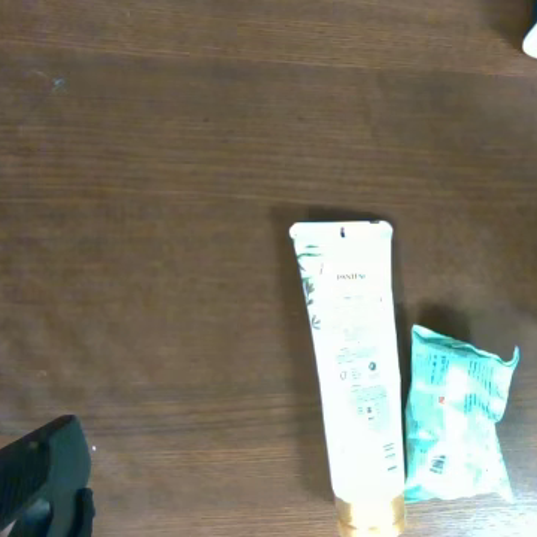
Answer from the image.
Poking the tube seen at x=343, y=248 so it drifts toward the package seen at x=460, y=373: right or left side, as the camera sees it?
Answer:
Left.
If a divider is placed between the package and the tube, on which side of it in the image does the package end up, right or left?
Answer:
Right.
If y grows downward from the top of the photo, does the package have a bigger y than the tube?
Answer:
Yes.
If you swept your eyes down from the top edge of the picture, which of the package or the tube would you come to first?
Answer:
The tube.
